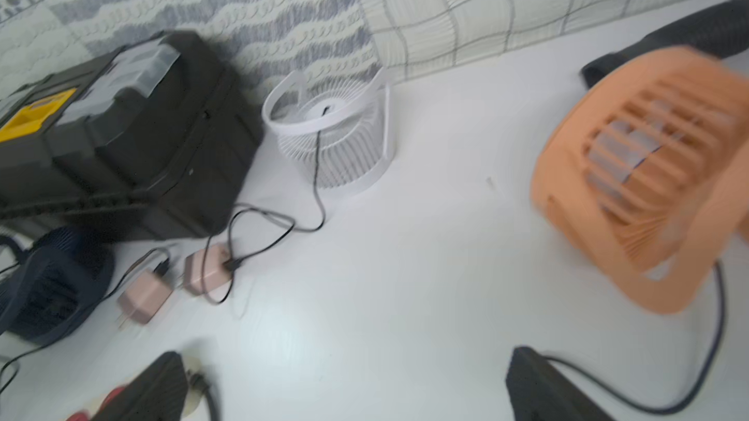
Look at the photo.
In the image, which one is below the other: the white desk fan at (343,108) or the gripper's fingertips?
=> In the image, the gripper's fingertips are below the white desk fan at (343,108).
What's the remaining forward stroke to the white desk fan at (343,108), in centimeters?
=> Depth-wise, along the approach, the white desk fan at (343,108) lies in front of the fingers by 27.5 cm.
